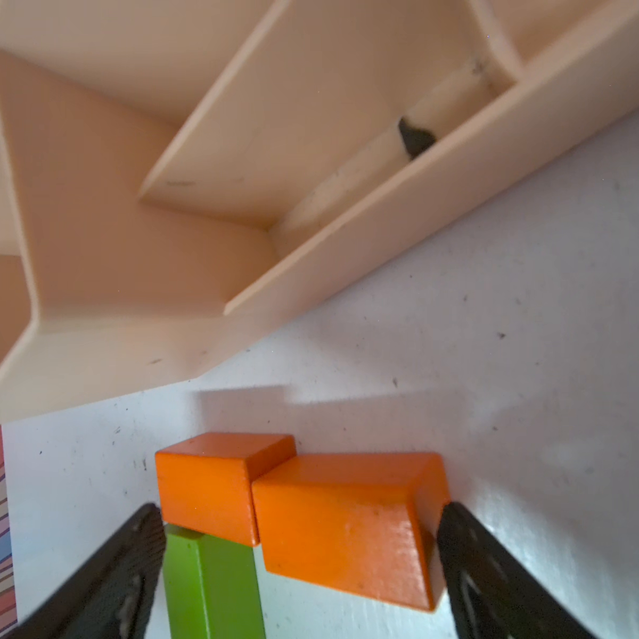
**Question:** How far should the hand move laterally to line up with the orange block at 348,513? Roughly is fine. Don't use digits.
**Answer:** Eleven millimetres right.

**Question:** Looking at this photo, what's the depth of the green block at 210,580? Roughly is fine. Don't use digits.
**Answer:** One hundred fifty-two millimetres.

**Question:** 20 millimetres forward along the gripper axis — would that still leave it short of the orange block at 348,513?
**Answer:** Nope.

